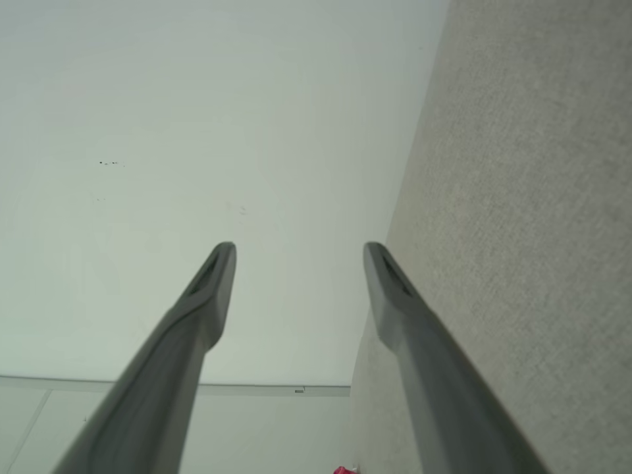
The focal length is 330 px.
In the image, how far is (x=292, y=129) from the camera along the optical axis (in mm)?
559

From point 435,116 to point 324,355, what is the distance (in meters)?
0.79

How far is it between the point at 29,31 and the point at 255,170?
16.36 inches

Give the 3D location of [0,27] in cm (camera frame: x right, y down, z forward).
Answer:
(-49.4, -33.0, 44.3)

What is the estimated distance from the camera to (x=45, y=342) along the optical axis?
87.7 cm

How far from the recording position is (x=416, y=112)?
54.5 centimetres

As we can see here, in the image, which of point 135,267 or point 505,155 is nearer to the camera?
point 505,155

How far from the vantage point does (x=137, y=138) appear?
1.835 feet

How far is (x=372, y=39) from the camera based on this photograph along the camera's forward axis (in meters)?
0.48

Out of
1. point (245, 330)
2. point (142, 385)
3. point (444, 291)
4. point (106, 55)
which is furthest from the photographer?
point (245, 330)

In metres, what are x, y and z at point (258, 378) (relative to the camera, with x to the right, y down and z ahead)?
(-0.184, 0.450, 1.016)

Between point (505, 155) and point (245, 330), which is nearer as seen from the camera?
point (505, 155)

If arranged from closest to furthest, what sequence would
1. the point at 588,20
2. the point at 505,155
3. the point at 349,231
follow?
the point at 588,20, the point at 505,155, the point at 349,231

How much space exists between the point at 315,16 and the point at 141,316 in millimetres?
800

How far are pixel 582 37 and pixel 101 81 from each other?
24.40 inches

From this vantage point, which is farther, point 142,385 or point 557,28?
point 557,28

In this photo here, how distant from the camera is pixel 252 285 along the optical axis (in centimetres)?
78.0

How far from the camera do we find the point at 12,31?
448 millimetres

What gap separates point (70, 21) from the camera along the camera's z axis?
0.45 metres

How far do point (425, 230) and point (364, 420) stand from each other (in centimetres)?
37.4

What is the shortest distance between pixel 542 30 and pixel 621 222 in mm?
118

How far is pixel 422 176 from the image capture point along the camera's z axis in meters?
0.35

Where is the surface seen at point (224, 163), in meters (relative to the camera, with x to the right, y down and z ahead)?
(-0.173, -0.139, 0.594)
